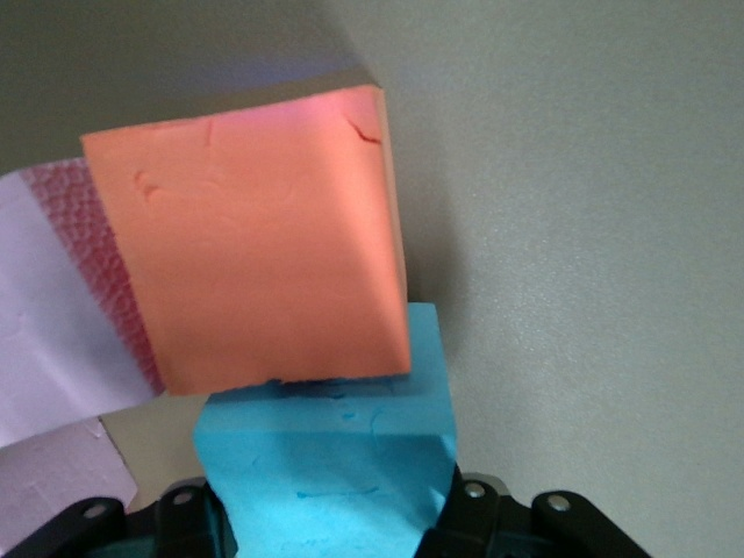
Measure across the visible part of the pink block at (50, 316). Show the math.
Real size ≈ 5.9 cm
Opposite edges: (6, 174), (82, 418)
Apparent size = √((82 - 6)² + (418 - 174)²) = 256 px
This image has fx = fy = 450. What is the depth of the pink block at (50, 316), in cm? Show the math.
Distance = focal length × real size / apparent size = 450 × 5.9 / 256 = 10.4 cm
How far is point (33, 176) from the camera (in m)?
0.093
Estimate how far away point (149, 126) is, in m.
0.085
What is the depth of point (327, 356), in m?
0.096
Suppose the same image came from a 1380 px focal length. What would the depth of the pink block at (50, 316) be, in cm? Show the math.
Distance = focal length × real size / apparent size = 1380 × 5.9 / 256 = 31.8 cm
